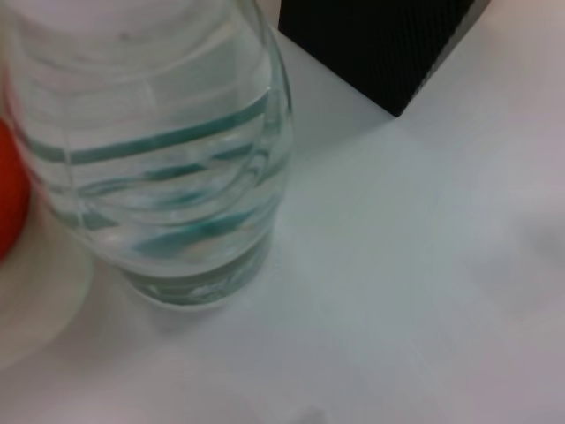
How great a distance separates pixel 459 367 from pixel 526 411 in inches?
1.16

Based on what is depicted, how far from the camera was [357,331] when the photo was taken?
0.213m

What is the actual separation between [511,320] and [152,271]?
156 mm

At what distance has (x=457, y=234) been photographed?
228 millimetres

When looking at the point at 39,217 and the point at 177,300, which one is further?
the point at 39,217

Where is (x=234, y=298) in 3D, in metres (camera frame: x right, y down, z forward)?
(-0.017, 0.033, 0.214)

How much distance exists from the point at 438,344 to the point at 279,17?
0.157 metres

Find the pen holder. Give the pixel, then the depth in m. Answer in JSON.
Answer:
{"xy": [379, 44], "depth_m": 0.212}

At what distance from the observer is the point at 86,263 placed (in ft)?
0.697

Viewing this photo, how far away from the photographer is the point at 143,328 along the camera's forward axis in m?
0.208

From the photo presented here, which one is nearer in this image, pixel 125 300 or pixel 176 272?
pixel 176 272

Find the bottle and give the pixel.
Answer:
(159, 176)

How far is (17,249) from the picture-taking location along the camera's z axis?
8.23 inches

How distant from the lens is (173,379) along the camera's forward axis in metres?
0.204

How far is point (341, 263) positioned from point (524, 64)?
133mm

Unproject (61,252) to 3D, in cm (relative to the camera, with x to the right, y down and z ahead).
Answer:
(-8.4, 1.5, 21.1)

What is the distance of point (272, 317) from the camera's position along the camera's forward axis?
0.698ft

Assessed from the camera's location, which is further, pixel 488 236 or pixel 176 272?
pixel 488 236

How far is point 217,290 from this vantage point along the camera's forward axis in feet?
0.551
